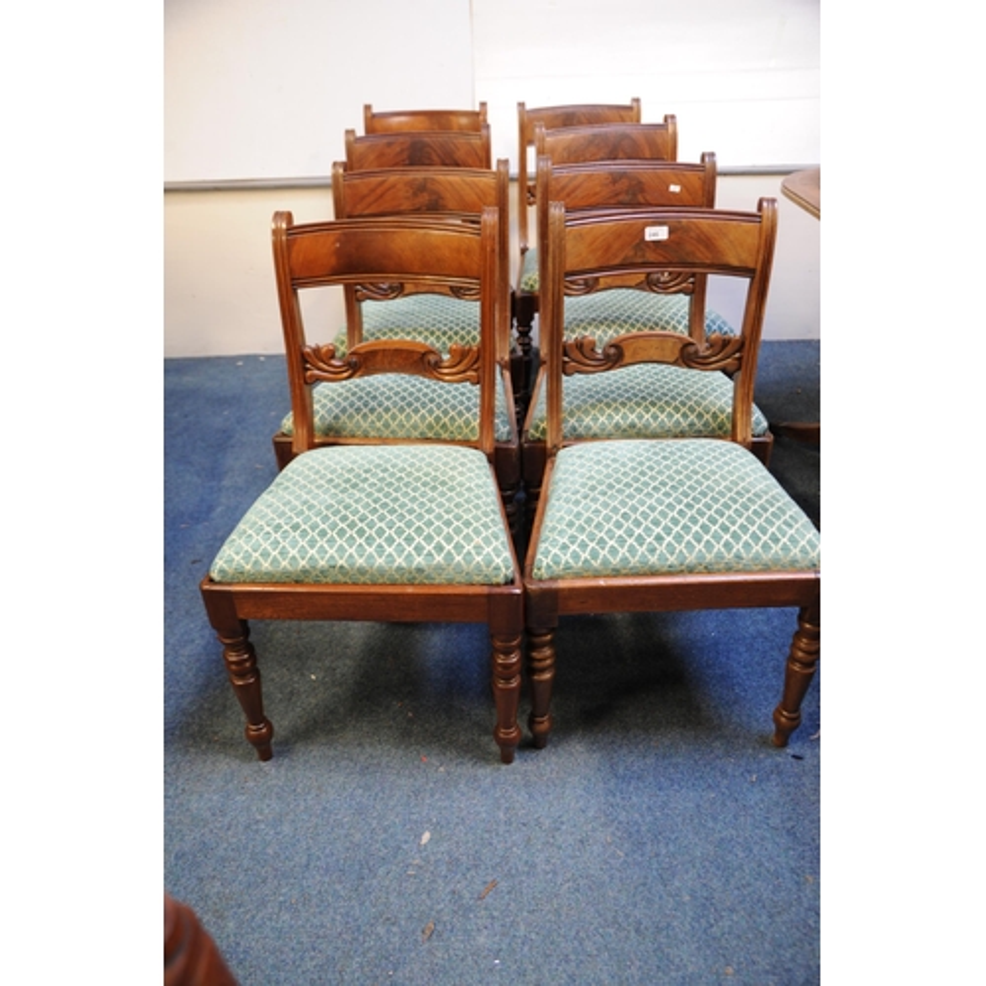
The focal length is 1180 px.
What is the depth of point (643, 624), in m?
2.267
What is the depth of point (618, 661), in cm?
217.6
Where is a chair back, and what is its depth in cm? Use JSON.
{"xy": [383, 267], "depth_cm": 199.7}
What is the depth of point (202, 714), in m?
2.100
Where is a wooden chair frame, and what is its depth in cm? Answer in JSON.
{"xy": [320, 365], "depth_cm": 202.9}
